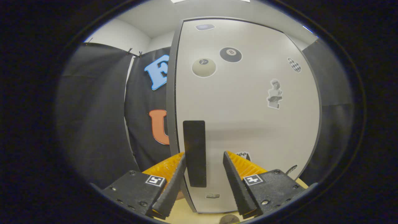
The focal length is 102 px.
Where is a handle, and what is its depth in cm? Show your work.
Location: (194, 153)
Endpoints: (184, 154), (206, 153)
Apparent span = sqrt((206 - 184)^2 + (154 - 153)^2) = 22 px
Actual span ≈ 3.1 cm
Distance from the camera = focal length * actual span / apparent span = 102 * 3.1 / 22 = 14.4 cm
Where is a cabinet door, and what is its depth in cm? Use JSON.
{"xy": [248, 118], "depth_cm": 15.6}
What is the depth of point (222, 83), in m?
0.159
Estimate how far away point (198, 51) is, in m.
0.162
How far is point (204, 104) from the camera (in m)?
0.164
